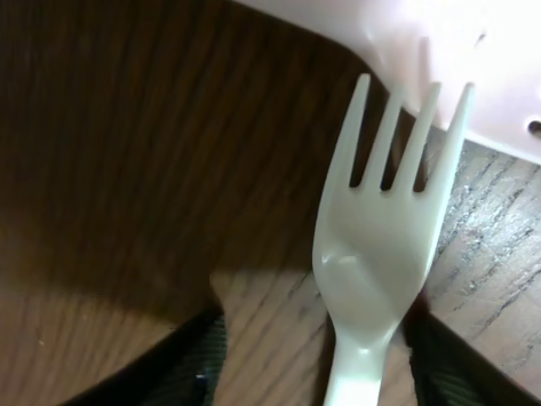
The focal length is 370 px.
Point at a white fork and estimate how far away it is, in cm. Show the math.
Position in the image: (379, 227)
Edges: (316, 227), (433, 256)
Size in the image = sqrt((433 - 316)**2 + (256 - 227)**2) = 121 px
Physical size ~ 2.4 cm
Depth = focal length * physical size / size in the image = 370 * 2.4 / 121 = 7.3 cm
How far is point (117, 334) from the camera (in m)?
0.10
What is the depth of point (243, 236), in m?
0.08
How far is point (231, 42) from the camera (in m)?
0.06
